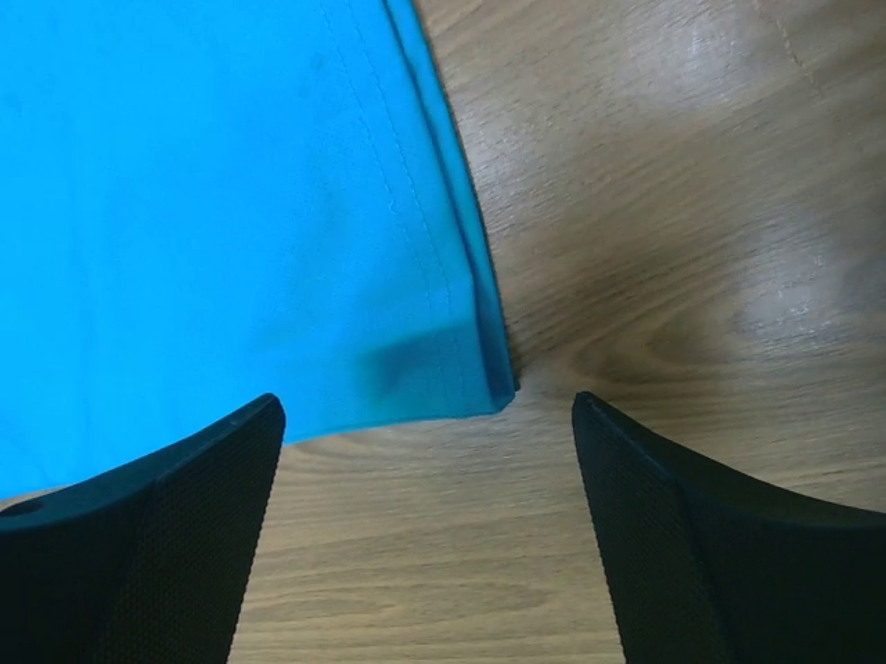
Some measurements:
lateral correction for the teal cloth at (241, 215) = left
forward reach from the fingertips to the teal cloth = 6.2 centimeters
